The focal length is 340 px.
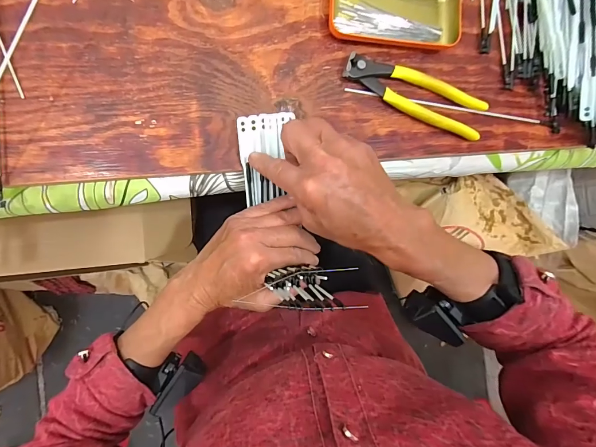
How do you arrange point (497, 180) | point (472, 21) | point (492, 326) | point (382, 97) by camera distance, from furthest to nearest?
point (497, 180), point (472, 21), point (382, 97), point (492, 326)

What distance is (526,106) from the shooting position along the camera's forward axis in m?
0.428

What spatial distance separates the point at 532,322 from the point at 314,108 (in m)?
0.280

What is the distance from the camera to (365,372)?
28.7 cm

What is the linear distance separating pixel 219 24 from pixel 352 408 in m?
0.365

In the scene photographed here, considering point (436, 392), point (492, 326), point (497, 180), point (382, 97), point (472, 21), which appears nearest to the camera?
point (436, 392)

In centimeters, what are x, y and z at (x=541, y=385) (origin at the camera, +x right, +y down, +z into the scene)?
(19.8, 13.3, 30.7)

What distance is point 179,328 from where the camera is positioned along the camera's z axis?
1.070 ft

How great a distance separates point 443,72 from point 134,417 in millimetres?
500

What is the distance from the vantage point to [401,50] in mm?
384

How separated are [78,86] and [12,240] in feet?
0.748

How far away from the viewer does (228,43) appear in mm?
337

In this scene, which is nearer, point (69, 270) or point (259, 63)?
point (259, 63)

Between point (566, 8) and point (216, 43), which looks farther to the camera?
point (566, 8)

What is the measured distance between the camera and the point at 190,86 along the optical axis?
1.075ft

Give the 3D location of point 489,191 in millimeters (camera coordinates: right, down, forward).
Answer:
(291, -52, 556)

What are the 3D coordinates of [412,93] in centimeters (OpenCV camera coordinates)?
(12.3, -14.5, 38.6)

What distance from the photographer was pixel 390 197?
0.936 feet

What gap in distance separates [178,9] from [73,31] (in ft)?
0.339

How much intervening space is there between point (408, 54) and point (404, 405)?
1.144 feet

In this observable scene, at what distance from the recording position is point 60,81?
0.297m

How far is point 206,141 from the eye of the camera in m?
0.330

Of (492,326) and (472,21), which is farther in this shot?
(472,21)
